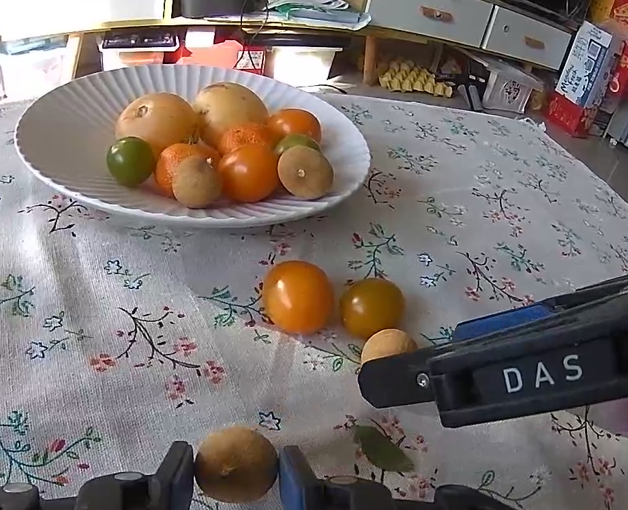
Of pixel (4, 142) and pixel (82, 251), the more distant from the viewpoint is pixel (4, 142).
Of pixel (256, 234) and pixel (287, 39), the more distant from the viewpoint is pixel (287, 39).
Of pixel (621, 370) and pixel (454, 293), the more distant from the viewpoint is pixel (454, 293).
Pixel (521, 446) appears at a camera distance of 19.7 cm.
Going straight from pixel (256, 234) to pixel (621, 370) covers 20.4 cm.
